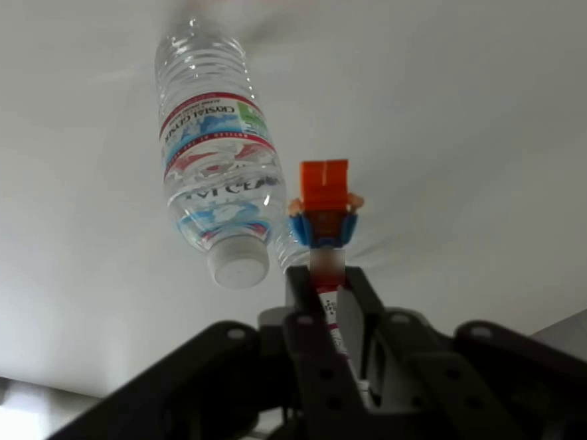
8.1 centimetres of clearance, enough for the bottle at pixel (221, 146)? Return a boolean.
true
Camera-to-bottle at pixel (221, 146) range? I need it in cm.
24.0 centimetres
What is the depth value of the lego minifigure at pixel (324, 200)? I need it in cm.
16.3 centimetres
